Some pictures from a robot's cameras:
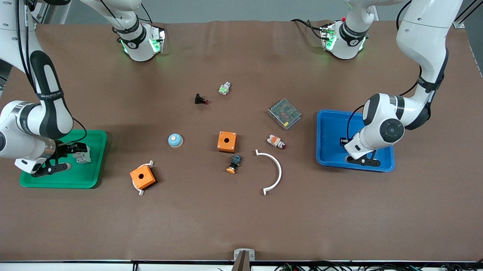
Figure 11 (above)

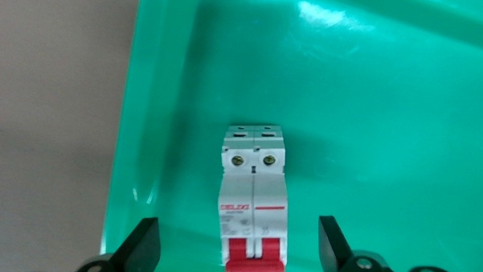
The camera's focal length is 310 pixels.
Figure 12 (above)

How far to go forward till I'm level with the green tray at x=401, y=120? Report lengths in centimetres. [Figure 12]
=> Approximately 5.2 cm
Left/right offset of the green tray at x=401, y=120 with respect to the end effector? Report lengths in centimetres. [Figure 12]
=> 10.8 cm to the right
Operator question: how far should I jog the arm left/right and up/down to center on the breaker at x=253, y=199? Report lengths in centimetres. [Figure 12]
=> 0.8 cm to the right and 1.5 cm up
